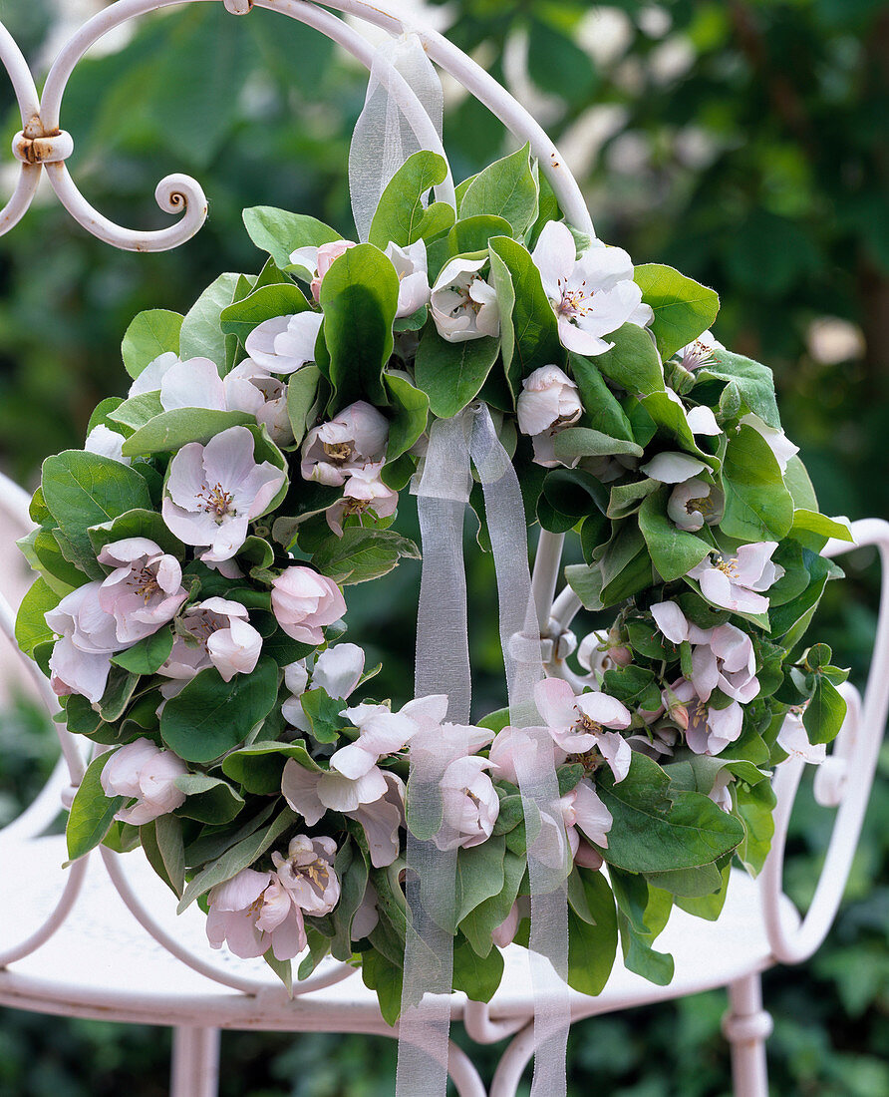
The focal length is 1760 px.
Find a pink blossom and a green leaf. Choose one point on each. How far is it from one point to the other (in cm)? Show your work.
Pink blossom: at (218, 493), depth ≈ 67.7 cm
Green leaf: at (360, 321), depth ≈ 68.8 cm
Difference across the image ≈ 8.6 cm
Depth difference = 68.8 - 67.7 = 1.1 cm
Straight-line distance = sqrt(difference across the image^2 + depth difference^2) = sqrt(8.6^2 + 1.1^2) = 8.7 cm
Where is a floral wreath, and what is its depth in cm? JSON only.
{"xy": [314, 516], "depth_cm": 70.9}
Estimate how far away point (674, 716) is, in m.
0.739
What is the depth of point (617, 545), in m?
0.735
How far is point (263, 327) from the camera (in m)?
0.698
